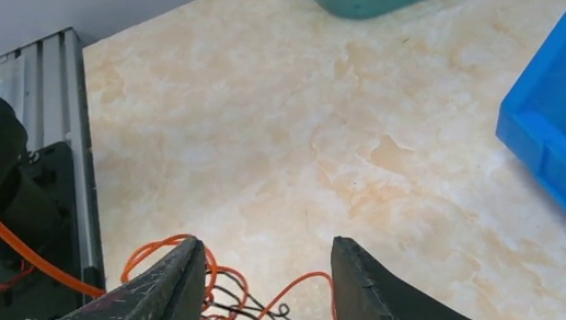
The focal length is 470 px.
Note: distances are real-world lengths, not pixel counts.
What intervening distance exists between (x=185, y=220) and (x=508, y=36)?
0.32m

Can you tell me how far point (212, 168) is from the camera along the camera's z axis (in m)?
0.41

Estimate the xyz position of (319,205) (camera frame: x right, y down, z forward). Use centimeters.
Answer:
(2.7, 3.5, 36.1)

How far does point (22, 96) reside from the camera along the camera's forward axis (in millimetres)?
537

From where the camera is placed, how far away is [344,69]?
44.5 centimetres

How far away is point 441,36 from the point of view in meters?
0.44

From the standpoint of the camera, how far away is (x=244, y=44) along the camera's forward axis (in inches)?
19.86

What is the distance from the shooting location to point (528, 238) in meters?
0.31

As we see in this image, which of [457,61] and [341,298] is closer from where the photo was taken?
[341,298]

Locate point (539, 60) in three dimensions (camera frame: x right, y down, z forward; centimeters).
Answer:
(15.3, -5.9, 28.4)

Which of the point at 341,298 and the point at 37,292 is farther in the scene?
the point at 37,292

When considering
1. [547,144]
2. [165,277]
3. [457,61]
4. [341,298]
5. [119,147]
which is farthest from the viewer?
[119,147]

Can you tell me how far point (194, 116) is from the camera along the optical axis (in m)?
0.46

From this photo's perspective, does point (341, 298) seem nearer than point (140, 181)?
Yes

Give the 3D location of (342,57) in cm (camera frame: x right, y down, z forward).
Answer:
(5.6, -9.7, 45.5)

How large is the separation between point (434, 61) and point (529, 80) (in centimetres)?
14.0

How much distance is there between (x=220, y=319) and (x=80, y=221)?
0.537 ft

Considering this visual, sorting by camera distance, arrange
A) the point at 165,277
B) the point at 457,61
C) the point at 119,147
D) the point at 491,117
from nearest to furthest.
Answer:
1. the point at 165,277
2. the point at 491,117
3. the point at 457,61
4. the point at 119,147

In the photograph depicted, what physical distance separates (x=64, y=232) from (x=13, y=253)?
0.04m

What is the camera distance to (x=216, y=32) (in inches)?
20.85

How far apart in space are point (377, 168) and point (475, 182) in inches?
2.84

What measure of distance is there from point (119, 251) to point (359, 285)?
31.9 cm

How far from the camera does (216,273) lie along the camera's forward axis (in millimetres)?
345
